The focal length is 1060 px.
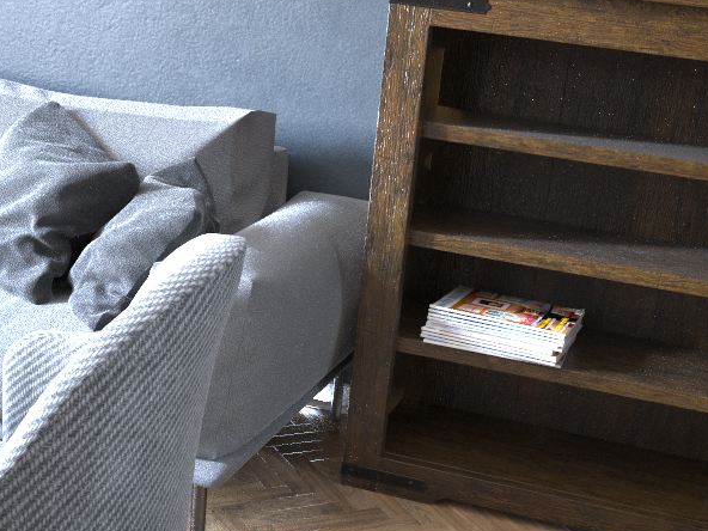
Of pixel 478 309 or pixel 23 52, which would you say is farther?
pixel 23 52

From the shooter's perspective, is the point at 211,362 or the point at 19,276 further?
the point at 19,276

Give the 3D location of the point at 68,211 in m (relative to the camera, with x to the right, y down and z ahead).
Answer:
(-0.57, -0.11, 2.18)

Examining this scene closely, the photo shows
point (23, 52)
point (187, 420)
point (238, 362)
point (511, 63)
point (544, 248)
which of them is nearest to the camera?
point (187, 420)

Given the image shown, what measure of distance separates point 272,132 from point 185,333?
4.94 feet

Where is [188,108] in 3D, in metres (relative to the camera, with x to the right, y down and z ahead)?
(-0.39, -0.37, 2.57)

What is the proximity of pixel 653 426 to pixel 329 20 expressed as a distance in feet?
4.18

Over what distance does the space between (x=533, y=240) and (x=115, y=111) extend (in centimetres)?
104

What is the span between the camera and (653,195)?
96.3 inches

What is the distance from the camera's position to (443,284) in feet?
8.70

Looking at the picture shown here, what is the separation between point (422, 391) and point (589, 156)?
0.87 m

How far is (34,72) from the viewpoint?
116 inches

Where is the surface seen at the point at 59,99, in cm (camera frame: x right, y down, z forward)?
(-71, -40, 264)

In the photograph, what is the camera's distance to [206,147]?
2446 mm

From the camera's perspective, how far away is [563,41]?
2.07m

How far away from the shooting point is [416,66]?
2.17 m

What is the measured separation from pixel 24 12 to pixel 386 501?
1.62m

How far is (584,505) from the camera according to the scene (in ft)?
7.40

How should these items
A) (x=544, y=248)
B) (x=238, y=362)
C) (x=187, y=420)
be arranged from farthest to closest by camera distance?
(x=544, y=248)
(x=238, y=362)
(x=187, y=420)

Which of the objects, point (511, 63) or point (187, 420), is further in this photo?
point (511, 63)

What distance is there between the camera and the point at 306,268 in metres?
2.16

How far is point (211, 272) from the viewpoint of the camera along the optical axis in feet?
3.69

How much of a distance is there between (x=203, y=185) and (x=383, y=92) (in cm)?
48
